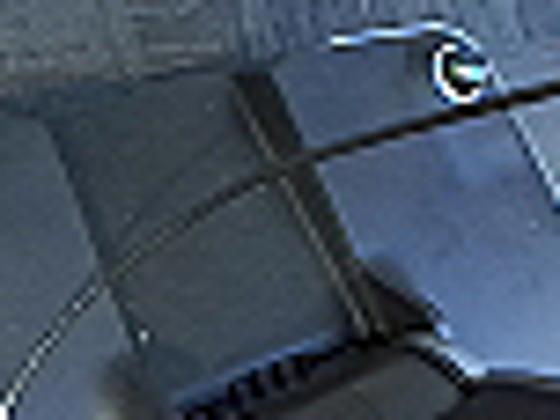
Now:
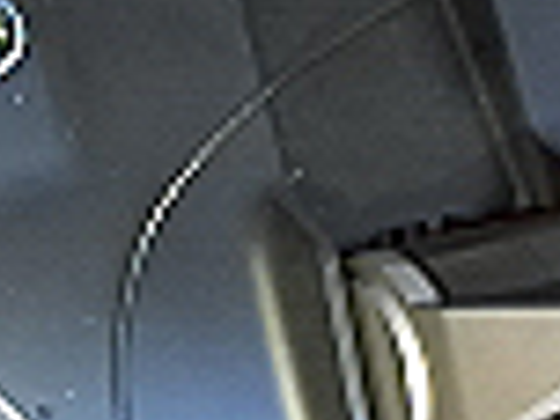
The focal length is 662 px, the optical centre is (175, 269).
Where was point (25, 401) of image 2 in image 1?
out of view
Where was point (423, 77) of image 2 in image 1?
[255, 222]
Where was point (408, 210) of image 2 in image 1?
[259, 354]
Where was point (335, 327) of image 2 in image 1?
out of view
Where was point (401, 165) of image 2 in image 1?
[246, 312]
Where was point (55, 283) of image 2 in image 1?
out of view
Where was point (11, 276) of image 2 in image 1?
out of view
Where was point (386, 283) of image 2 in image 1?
out of view
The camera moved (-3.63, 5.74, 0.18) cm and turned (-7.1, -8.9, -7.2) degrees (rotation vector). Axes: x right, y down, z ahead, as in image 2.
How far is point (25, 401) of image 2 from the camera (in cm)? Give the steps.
In image 1: out of view, so can't triangulate
Depth ≈ 38.9 cm
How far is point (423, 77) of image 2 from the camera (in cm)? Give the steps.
In image 1: (255, 222)
Lens distortion: small
Corrected for the turn = (255, 222) rotated by (7.1, 8.9, 7.2) degrees = (375, 153)
Parallax in y = 153 - 77 = 76 px
Pixels from centre = 153 - 269 = -116 px
Depth = (focal length * move down - pixels from centre * move ahead) / parallax = (662 * 5.74 - (-116) * 0.18) / 76 = (3799.88 - (-20.88)) / 76 = 3820.76 / 76 = 50.3 cm
